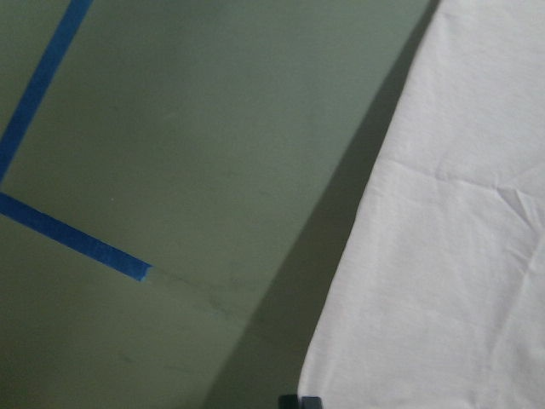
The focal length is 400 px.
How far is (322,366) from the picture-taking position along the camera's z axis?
0.196 meters

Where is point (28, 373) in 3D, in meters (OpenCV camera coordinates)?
(-0.124, 0.084, 0.199)

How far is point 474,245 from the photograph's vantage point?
20.1cm

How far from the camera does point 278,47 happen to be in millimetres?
202

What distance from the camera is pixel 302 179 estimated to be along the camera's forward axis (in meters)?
0.201

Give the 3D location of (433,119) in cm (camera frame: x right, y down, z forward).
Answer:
(8.2, -4.4, 20.2)

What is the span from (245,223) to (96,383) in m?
0.110

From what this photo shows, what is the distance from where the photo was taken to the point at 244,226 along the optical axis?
0.201 m

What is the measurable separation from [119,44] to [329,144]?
0.119 meters

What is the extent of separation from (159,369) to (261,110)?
0.141 meters

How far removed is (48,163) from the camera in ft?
0.659

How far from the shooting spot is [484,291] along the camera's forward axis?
0.660 ft

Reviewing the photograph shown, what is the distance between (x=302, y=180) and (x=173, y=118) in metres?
0.073

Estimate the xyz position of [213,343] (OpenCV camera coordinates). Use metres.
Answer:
(-0.030, 0.069, 0.200)

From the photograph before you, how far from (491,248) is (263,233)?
116 mm

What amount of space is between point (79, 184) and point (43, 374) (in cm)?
9.8

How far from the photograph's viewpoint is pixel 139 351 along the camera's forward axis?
0.200 metres

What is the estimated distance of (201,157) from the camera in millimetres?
201
